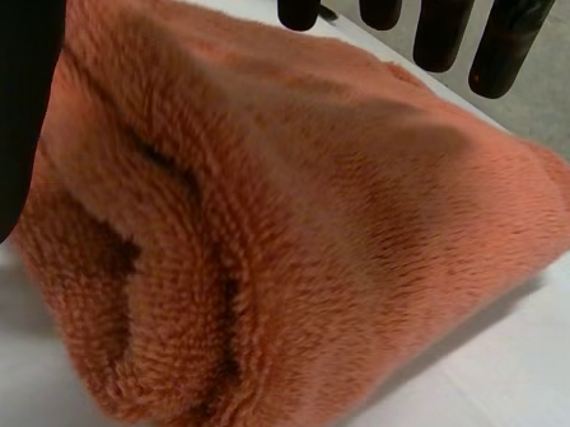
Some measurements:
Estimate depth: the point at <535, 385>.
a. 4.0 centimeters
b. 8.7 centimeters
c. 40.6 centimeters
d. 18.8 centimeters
d.
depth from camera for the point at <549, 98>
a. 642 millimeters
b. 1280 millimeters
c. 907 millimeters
a.
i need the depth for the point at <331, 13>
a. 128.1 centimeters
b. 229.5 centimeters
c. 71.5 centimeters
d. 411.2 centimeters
c.
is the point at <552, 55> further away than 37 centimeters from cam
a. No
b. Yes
b.
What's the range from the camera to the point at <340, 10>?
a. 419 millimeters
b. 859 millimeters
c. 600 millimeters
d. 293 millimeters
b.
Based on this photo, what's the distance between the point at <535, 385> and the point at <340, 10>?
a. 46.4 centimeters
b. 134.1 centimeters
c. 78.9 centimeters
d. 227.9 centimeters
c.
